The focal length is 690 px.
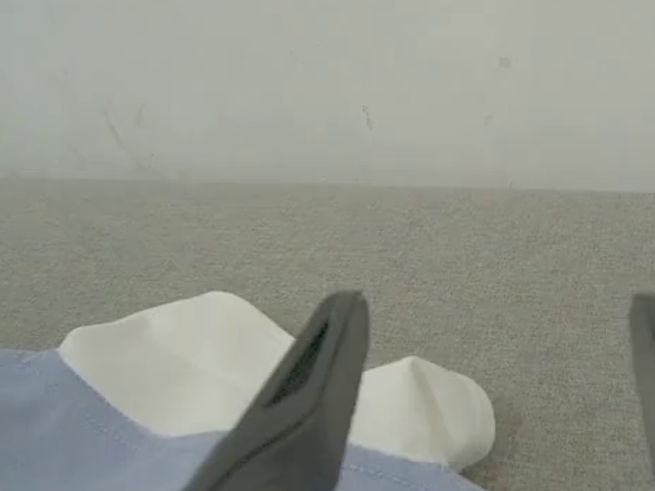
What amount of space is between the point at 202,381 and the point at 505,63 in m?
0.34

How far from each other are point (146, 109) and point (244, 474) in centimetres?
65.0

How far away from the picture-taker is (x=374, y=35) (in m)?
0.55

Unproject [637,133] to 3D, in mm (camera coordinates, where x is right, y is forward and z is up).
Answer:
(239, 504, 88)

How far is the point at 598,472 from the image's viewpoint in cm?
23.3

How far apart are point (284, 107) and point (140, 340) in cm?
35.0

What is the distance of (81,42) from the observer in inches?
26.59

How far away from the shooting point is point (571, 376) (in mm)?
272

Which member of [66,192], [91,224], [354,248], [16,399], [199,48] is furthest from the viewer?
[199,48]

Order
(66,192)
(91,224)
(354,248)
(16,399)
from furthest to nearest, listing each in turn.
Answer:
(66,192), (91,224), (354,248), (16,399)

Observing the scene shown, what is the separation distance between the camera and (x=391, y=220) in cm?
42.4

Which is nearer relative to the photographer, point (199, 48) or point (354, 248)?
point (354, 248)

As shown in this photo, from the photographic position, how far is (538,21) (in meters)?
0.49

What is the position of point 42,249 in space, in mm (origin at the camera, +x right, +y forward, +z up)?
(-166, 467, -2)

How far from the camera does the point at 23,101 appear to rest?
2.457ft

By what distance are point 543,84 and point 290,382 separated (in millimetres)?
473

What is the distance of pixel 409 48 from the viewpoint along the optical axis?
1.785ft

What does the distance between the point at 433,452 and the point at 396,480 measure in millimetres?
15

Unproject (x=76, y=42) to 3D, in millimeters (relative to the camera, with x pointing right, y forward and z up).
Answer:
(-218, 678, 181)

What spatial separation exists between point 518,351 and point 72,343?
187 millimetres

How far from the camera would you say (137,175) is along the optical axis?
0.75m

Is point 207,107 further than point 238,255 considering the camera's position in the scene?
Yes

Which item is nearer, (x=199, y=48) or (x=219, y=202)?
(x=219, y=202)
